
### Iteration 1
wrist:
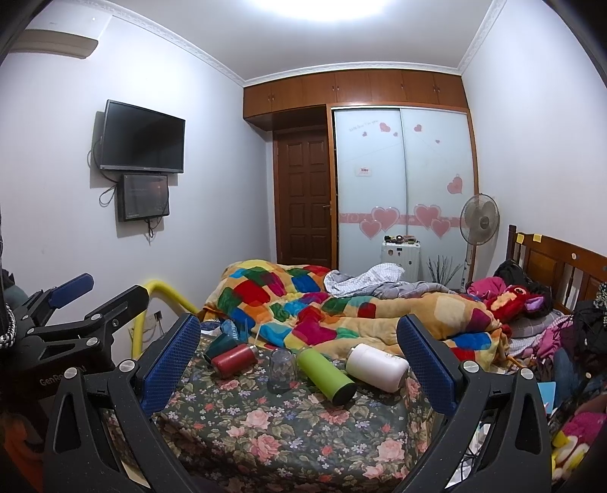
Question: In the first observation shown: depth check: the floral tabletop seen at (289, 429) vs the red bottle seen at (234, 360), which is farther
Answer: the red bottle

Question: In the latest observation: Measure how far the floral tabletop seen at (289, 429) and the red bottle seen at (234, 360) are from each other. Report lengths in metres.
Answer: about 0.23m


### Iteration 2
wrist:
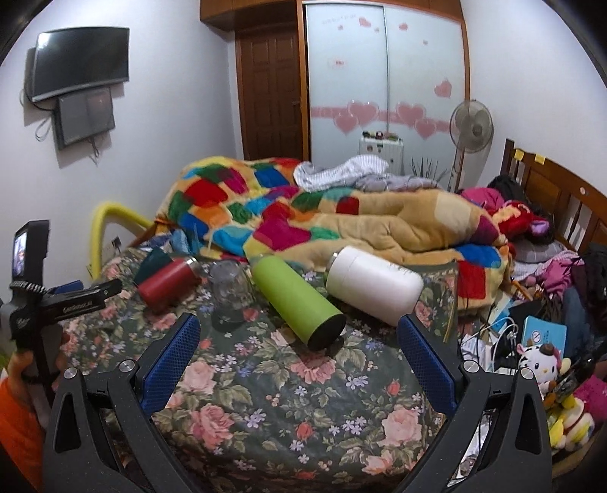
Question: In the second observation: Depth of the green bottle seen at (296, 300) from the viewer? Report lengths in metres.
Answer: about 0.31m

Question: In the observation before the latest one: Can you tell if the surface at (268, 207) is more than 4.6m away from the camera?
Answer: no

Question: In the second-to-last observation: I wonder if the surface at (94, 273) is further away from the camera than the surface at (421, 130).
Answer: no

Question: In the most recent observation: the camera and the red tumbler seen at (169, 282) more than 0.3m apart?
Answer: yes

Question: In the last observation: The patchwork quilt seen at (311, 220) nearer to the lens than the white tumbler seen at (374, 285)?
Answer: no

